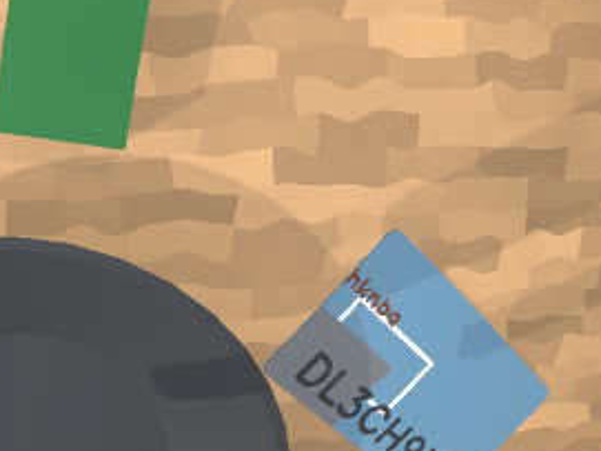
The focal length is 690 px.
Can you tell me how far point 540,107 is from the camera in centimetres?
18.7

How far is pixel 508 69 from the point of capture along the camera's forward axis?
18.2 cm

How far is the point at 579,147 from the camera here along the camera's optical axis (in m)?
0.19

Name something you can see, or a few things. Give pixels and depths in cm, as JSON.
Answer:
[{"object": "block", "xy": [76, 27], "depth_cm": 13.7}, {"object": "card", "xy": [409, 372], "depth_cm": 19.8}, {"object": "plate", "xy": [41, 425], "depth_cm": 17.1}]

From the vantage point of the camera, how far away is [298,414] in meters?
0.19

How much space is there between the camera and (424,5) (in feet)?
0.56

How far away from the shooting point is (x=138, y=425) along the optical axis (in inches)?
7.02

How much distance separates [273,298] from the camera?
182mm

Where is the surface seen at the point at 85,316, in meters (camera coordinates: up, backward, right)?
(-0.022, -0.160, -0.052)

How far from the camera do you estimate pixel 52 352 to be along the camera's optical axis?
16.7cm
